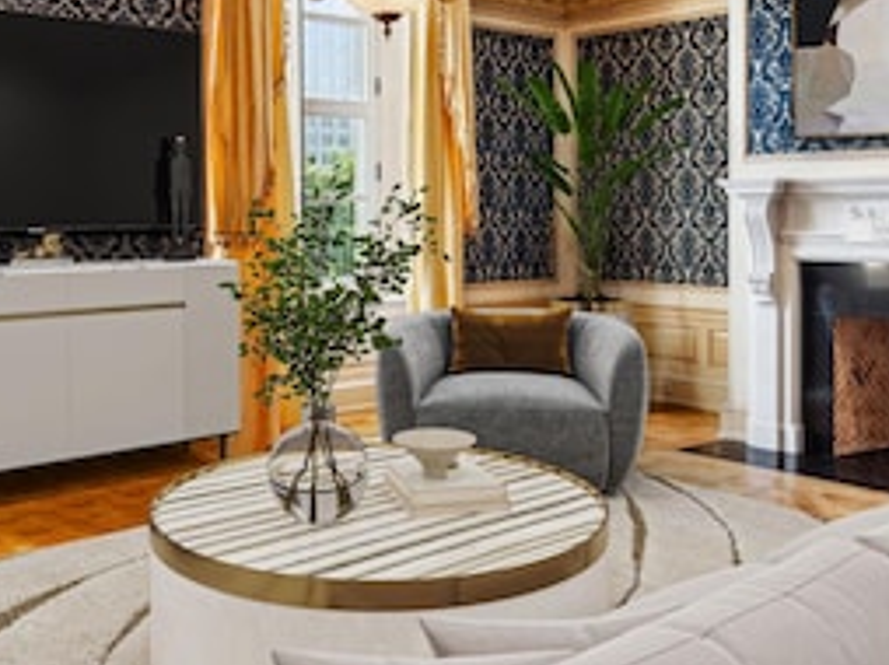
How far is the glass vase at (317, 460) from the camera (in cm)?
288.7
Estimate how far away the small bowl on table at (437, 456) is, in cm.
301.2
